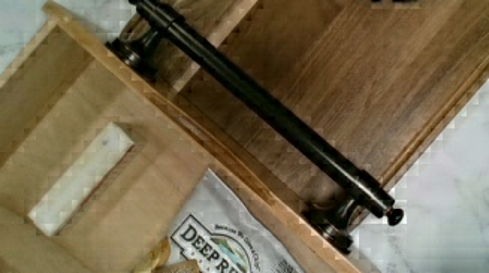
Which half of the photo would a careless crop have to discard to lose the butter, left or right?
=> Left.
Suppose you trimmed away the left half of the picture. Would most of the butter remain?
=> No.
